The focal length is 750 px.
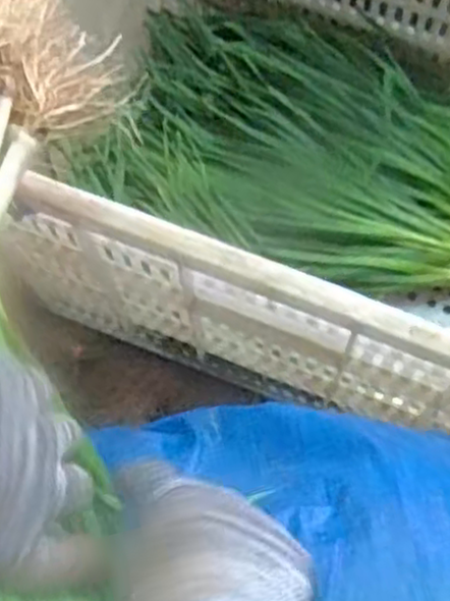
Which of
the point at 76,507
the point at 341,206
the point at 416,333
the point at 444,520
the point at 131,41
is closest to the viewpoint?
the point at 76,507

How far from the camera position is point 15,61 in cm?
36.0

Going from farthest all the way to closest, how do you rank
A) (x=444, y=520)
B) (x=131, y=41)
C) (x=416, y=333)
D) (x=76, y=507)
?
(x=131, y=41) > (x=416, y=333) > (x=444, y=520) > (x=76, y=507)

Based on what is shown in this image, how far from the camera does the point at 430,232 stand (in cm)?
78.1

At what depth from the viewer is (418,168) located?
0.798 meters

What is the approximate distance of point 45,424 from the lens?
27.6 cm

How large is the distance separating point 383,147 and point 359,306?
14.44 inches

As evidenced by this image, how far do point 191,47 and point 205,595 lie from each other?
29.50 inches

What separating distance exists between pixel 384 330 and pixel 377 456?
0.330 ft

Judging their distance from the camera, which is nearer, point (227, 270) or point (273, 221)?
point (227, 270)

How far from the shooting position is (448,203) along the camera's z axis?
79.7cm

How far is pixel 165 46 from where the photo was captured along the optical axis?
3.011 ft

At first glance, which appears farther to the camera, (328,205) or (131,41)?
(131,41)

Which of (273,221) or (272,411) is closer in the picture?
(272,411)

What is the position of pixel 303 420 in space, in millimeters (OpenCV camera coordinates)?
(50, 76, 465)

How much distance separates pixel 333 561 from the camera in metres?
0.349

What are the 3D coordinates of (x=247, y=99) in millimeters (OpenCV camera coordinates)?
(26, -223, 857)

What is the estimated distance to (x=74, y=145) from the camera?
86.5 centimetres

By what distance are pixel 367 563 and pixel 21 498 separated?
0.567ft

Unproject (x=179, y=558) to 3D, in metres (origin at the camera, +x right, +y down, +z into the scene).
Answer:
(-0.017, 0.096, 0.272)

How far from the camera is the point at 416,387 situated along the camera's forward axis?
592 mm

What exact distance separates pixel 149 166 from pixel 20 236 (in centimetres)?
23.0

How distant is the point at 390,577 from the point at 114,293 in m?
0.439
